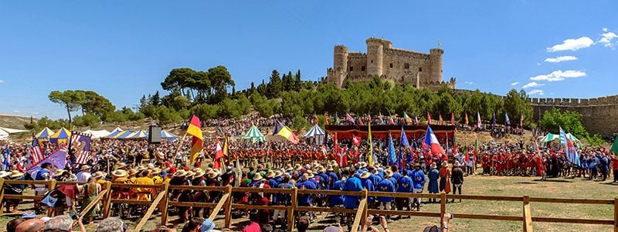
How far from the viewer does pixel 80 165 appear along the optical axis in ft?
54.6

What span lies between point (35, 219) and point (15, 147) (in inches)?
1535

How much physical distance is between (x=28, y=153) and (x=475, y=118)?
211 ft

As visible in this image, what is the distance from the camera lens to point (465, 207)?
14.4 meters

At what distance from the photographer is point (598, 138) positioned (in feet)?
218

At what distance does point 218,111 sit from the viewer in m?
79.3

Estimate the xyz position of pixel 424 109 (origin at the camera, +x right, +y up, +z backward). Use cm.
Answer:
(1992, 113, -7625)

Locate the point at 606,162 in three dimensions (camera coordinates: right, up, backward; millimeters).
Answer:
(15076, -2372, -22438)

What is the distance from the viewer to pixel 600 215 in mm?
12766

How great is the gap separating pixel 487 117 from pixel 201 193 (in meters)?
67.6

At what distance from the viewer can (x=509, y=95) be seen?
244 ft

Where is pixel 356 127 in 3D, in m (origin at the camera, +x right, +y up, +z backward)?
(4.55, -1.15, -42.34)

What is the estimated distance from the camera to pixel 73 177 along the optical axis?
12.8 meters

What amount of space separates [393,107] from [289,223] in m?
67.4

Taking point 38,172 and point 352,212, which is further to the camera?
point 38,172

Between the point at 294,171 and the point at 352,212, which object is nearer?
the point at 352,212

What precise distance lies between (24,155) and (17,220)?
25.4 metres

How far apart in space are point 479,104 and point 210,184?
2679 inches

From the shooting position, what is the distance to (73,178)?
41.9 feet

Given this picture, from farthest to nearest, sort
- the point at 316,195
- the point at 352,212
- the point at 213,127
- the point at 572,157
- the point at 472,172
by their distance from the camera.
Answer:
the point at 213,127 → the point at 472,172 → the point at 572,157 → the point at 316,195 → the point at 352,212

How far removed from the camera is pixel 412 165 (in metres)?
16.7

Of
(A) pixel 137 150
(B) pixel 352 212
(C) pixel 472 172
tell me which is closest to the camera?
(B) pixel 352 212
